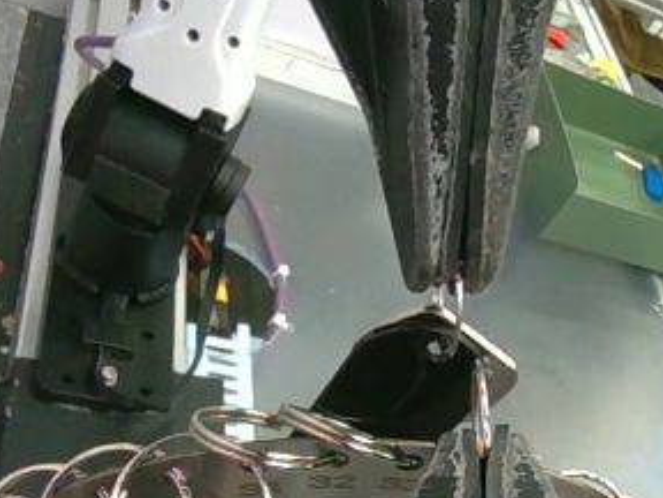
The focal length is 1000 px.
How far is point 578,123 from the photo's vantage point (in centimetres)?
95.2

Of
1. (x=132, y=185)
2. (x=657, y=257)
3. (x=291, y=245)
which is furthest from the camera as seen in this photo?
(x=657, y=257)

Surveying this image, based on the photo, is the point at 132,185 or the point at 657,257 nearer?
the point at 132,185

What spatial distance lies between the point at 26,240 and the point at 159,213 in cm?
13.0

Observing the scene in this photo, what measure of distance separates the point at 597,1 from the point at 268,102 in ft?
2.344

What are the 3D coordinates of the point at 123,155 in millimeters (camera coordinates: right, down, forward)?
(-97, -44, 507)

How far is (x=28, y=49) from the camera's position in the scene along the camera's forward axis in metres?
0.741

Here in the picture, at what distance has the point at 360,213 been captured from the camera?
0.760 m

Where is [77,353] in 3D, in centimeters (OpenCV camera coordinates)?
(-13.2, 5.7, 55.6)

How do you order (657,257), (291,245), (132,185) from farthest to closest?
(657,257)
(291,245)
(132,185)

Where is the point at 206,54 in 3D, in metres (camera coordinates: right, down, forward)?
(-0.056, -0.090, 0.485)

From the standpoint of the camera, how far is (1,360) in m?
0.549

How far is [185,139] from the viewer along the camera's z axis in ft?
1.652

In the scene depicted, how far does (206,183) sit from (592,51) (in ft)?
2.448

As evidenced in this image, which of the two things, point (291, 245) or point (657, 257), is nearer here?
point (291, 245)

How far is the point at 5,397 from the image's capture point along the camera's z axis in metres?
0.534

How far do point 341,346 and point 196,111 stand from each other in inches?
8.39

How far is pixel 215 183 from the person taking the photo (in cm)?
52.0

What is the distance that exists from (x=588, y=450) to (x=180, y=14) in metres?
0.398

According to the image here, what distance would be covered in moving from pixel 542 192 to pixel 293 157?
0.215m

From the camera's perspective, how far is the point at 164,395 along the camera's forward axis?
560 millimetres

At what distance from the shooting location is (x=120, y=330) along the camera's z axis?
57.6cm
